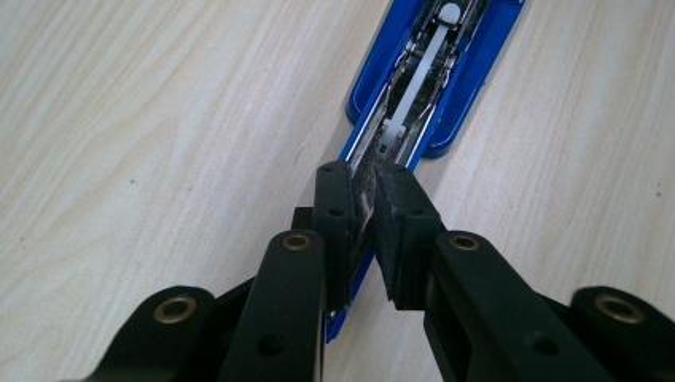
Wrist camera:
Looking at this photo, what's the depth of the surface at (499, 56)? The surface at (499, 56) sits about 6.5 inches away.
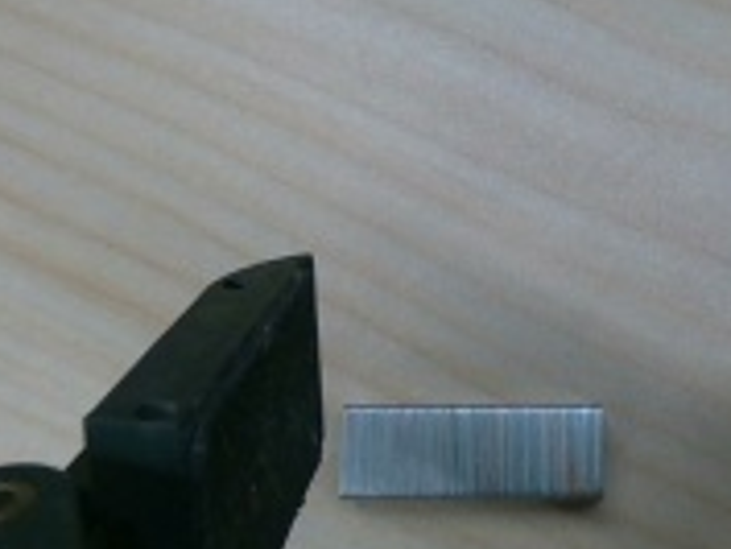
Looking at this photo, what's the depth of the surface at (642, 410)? The surface at (642, 410) sits about 5.0 inches away.
